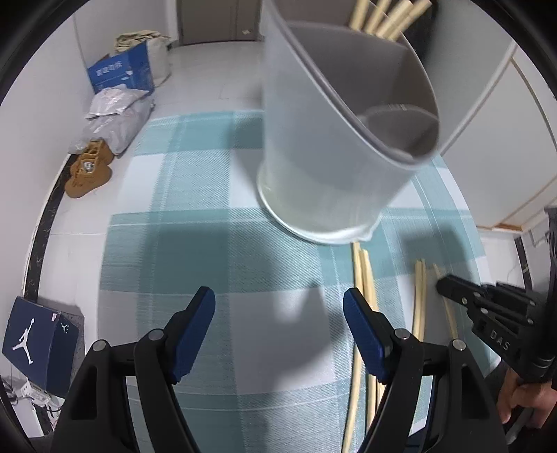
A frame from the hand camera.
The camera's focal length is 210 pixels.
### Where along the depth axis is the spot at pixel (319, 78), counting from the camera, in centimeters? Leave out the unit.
6.3

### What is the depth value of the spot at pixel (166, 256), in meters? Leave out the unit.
0.153

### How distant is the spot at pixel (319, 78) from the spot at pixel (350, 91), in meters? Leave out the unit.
0.062

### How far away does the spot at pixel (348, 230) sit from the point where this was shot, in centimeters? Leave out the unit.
15.8

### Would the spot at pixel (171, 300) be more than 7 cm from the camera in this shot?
yes

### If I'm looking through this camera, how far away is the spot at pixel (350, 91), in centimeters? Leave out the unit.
10.6

